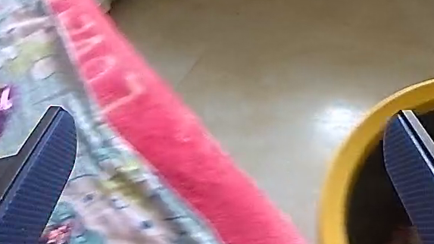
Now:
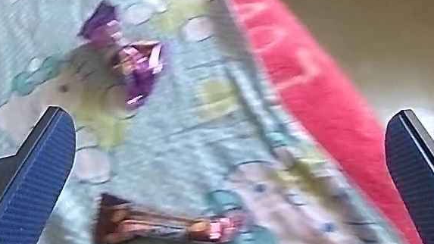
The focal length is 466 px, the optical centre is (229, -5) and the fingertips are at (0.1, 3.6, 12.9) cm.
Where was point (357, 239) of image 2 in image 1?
[171, 233]
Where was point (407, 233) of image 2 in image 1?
[219, 223]
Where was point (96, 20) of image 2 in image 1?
out of view
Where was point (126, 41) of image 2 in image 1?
out of view
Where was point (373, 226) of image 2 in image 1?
[183, 220]
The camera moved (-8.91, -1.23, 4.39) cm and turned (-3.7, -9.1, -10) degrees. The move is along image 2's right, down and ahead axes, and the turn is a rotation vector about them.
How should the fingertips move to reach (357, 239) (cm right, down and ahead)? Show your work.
Same point in image 1: (171, 233)
Lens distortion: too large to triangulate
Estimated depth ≈ 22.9 cm
Right of the camera ≈ 7.2 cm
Down from the camera ≈ 13.8 cm
From the fingertips = (right, down, depth) - fingertips = (7.2, 13.8, 22.9) - (0.1, 3.6, 12.9) = (7.1, 10.2, 10.0) cm
Is that point where the fingertips would close? no
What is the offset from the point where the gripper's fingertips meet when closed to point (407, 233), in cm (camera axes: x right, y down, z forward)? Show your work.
Same point in image 1: (219, 223)
Lens distortion: too large to triangulate
Estimated depth ≈ 22.7 cm
Right of the camera ≈ 10.2 cm
Down from the camera ≈ 13.6 cm
From the fingertips = (right, down, depth) - fingertips = (10.2, 13.6, 22.7) - (0.1, 3.6, 12.9) = (10.1, 10.0, 9.8) cm
Is that point where the fingertips would close? no
